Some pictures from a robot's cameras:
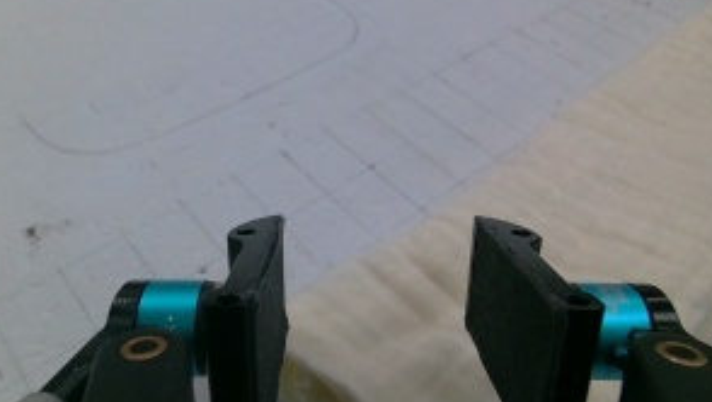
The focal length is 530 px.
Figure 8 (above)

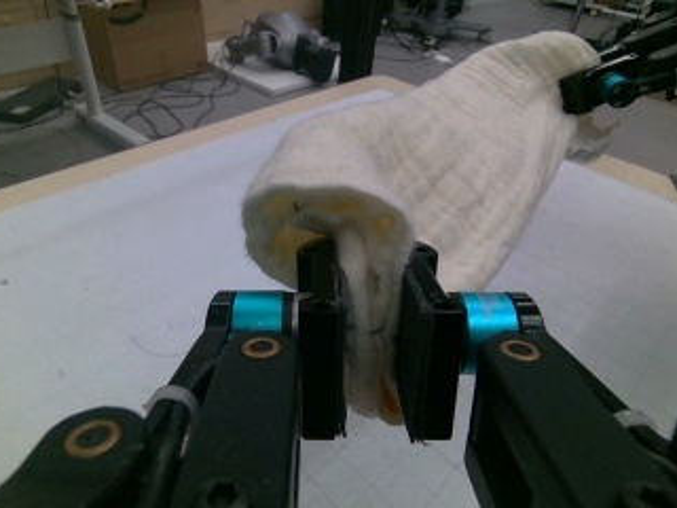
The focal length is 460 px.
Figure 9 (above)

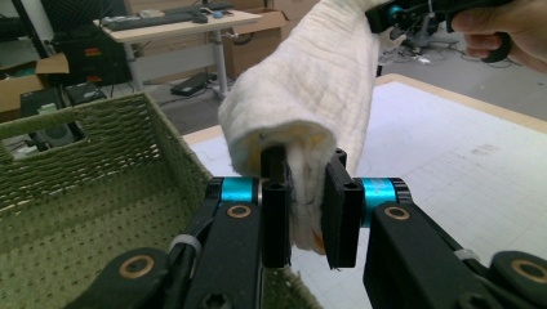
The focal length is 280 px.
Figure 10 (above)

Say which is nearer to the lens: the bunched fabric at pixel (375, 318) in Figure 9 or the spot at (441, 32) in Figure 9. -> bunched fabric at pixel (375, 318) in Figure 9
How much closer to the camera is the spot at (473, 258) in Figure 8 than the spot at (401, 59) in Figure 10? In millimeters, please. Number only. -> 2850
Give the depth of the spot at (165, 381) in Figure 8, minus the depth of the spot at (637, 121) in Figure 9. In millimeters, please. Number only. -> -2359
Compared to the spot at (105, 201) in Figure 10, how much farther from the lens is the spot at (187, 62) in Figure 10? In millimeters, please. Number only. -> 1557
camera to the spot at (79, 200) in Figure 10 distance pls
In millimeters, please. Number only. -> 380
